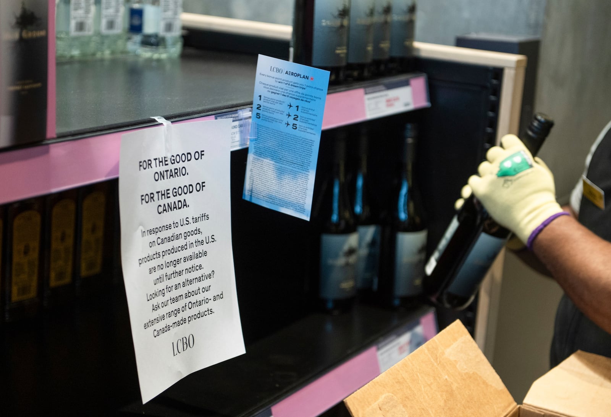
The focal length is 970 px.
how long the wine bottle at (472, 241) is?
A) 0.31m B) 0.21m C) 0.45m D) 0.67m
Answer: A
is the wine bottle at (472, 241) thinner than 0.14m across
A) No B) Yes
Answer: B
To grasp the yellow work glove at (517, 188), what opening width is needed?
A) 0.23m B) 0.15m C) 0.10m D) 0.34m
Answer: C
Let me know the length of the purple glove cuff at (543, 227).
A) 0.07m B) 0.04m
Answer: A
Looking at this photo, is the piece of tape at (165, 132) or the purple glove cuff at (543, 227) farther from where the picture was taken?
A) the purple glove cuff B) the piece of tape
Answer: A
